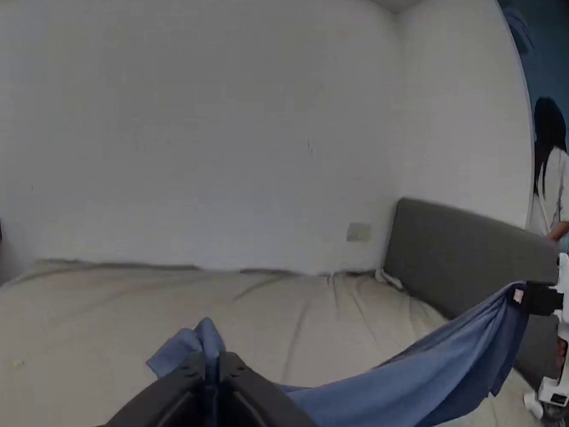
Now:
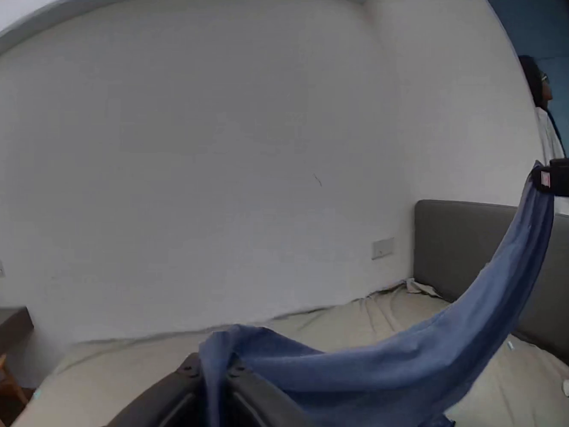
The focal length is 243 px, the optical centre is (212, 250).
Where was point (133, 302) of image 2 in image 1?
[105, 224]
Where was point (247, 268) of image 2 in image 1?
[225, 213]
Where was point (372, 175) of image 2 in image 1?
[364, 161]
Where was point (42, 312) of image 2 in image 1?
[13, 224]
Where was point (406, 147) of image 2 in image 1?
[402, 147]
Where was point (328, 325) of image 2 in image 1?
[294, 286]
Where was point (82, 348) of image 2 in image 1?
[43, 265]
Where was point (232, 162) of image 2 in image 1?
[235, 109]
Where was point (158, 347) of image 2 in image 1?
[121, 273]
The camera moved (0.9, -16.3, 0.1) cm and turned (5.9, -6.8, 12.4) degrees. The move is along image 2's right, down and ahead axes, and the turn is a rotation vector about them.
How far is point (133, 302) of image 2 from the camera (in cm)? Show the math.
Same point in image 1: (105, 224)
Lens distortion: too large to triangulate
Estimated depth ≈ 112.0 cm
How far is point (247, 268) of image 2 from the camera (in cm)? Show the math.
Same point in image 1: (225, 213)
Lens distortion: small
Corrected for the turn = (225, 213) rotated by (-5.9, 6.8, -12.4) degrees = (248, 233)
Disparity in y = 233 - 268 = -35 px
Pixels from centre = 233 - 250 = -17 px
Depth = (focal length × move down - pixels from centre × move ahead) / disparity = (243 × (-16.3) - (-17) × 0.1) / (-35) = (-3960.9 - (-1.7)) / (-35) = -3959.2 / (-35) = 113.1 cm
